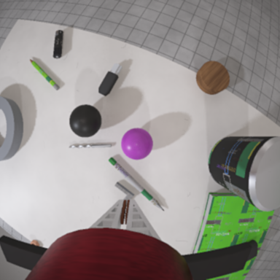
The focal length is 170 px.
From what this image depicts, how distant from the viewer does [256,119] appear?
22.6 cm

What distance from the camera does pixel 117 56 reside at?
0.227m

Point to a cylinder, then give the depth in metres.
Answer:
(212,77), 0.203 metres

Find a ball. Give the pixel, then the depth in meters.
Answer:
(136, 143), 0.189 meters

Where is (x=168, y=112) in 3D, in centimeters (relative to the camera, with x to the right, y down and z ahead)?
(3.9, -3.8, 22.8)

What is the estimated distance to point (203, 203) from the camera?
229mm

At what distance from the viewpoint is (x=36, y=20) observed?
228mm

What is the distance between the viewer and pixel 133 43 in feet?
0.744

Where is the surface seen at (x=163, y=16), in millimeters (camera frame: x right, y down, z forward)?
(38, -202, 225)

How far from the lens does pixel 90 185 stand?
0.231 metres

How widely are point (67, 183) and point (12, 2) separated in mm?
451

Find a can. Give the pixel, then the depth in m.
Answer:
[256,168], 0.119 m

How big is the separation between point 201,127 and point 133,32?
17.7 centimetres

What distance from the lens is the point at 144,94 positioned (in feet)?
0.747

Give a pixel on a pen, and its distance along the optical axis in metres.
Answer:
(134,182), 0.223 metres

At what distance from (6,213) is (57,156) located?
0.597 ft

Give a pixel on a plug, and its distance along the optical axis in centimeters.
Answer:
(109,80), 21.6 centimeters

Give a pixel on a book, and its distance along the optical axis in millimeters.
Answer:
[231,226], 213 millimeters

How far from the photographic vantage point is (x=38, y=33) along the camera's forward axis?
228mm

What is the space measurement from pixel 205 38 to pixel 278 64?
0.162 meters
